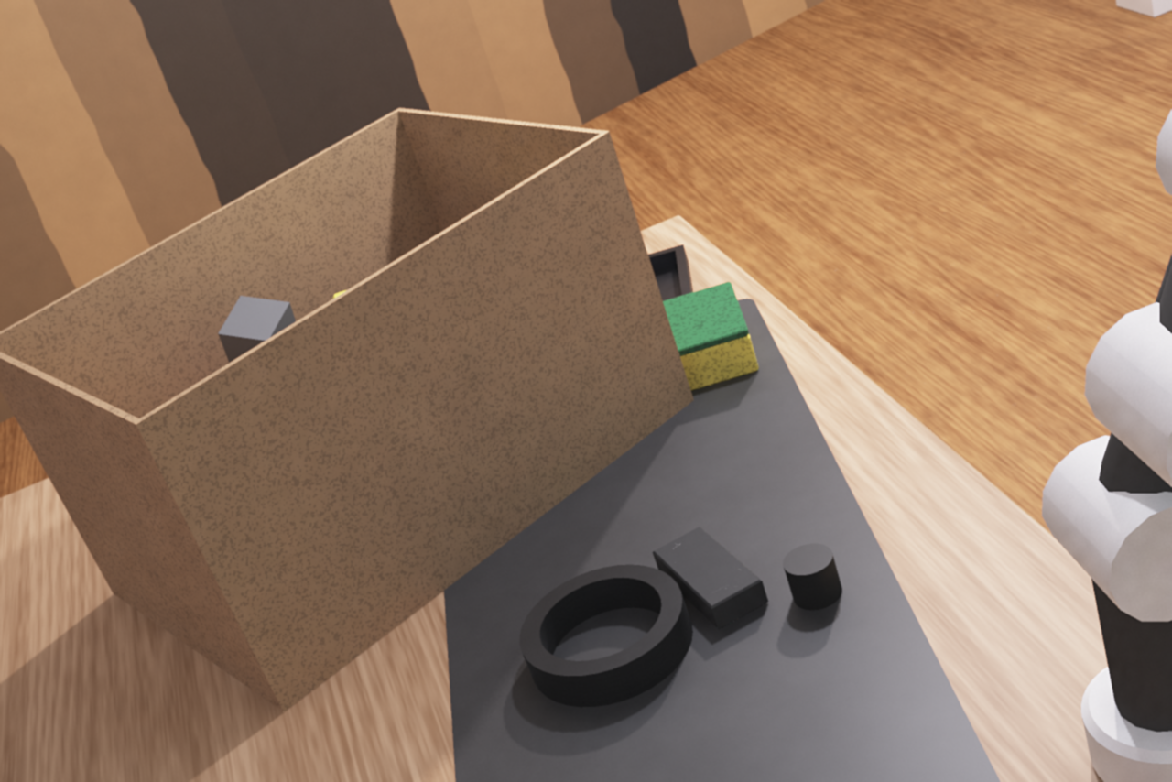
(1) dist the sponge at pixel [710, 335] to the cap at pixel [812, 576]? A rough figure will do.
Solution: 0.3 m.
(2) So how far is the spot at pixel [222, 200] from the spot at pixel [1068, 266]? A rough figure will do.
Solution: 1.9 m.
(3) Could you tell me how far apart the spot at pixel [1130, 720] and the spot at pixel [323, 57] really are? A rough figure will do.
Solution: 3.1 m.
(4) what depth is the spot at pixel [1130, 720] at
A rough figure will do.
Solution: 0.7 m.
(5) Need depth of the cap at pixel [812, 576] from the camera. A rough figure will do.
Solution: 0.9 m.
